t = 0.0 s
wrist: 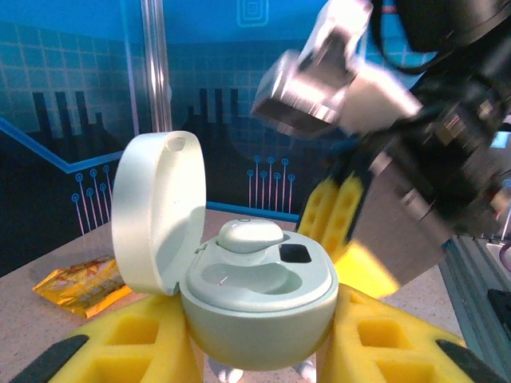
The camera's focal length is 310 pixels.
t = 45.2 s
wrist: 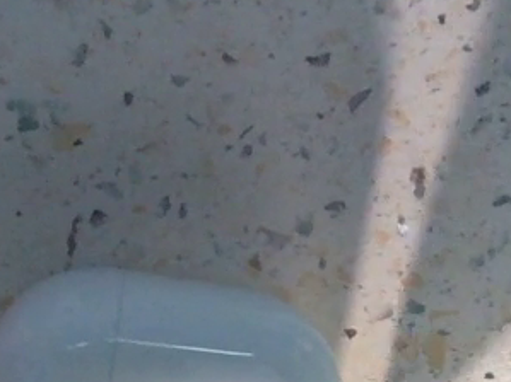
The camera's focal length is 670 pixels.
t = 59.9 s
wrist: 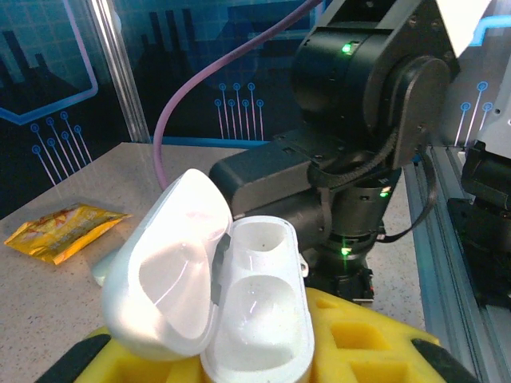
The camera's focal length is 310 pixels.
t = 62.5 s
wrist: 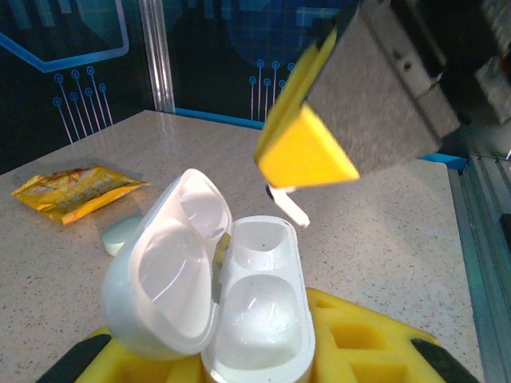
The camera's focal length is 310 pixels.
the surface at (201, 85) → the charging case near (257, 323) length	79 cm.
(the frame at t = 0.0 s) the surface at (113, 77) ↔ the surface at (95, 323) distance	75 cm.
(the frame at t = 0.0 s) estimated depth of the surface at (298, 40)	68 cm.
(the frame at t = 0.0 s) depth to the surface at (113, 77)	70 cm.
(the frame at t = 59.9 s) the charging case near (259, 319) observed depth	7 cm.
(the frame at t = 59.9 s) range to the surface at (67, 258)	46 cm.
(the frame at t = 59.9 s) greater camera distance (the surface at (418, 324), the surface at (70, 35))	The surface at (70, 35).
